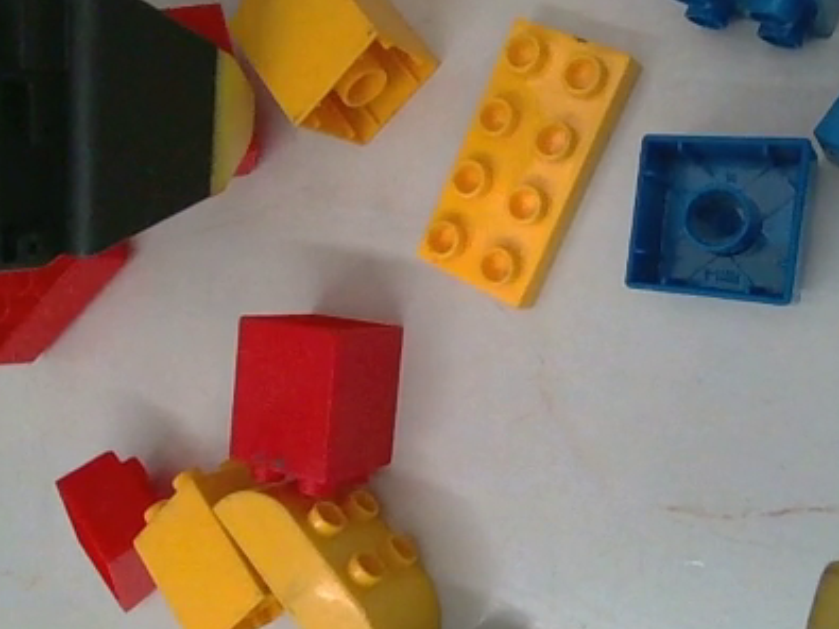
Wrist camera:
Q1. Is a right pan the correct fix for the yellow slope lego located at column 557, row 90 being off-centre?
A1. Yes.

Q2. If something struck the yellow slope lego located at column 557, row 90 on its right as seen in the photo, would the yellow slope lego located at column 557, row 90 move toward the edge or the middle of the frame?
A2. The middle.

